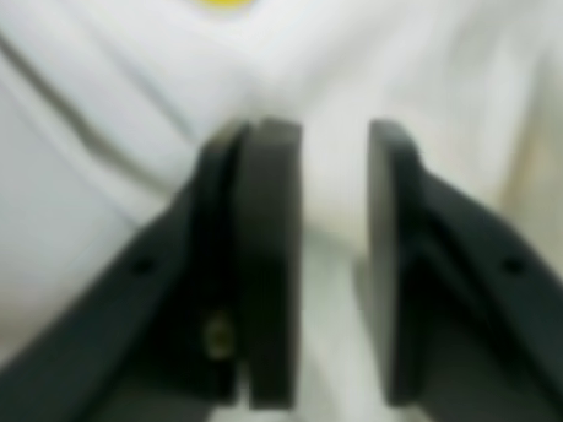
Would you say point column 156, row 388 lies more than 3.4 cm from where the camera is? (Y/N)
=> Y
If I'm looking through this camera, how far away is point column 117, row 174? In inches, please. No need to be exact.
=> 7 in or so.
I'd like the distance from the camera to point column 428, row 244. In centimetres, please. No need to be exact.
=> Roughly 9 cm.
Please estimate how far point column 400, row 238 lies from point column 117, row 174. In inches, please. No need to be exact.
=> ~4 in
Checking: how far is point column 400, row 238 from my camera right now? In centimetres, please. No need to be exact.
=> Maybe 9 cm.
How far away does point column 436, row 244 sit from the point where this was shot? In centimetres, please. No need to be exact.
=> I'd say 9 cm.
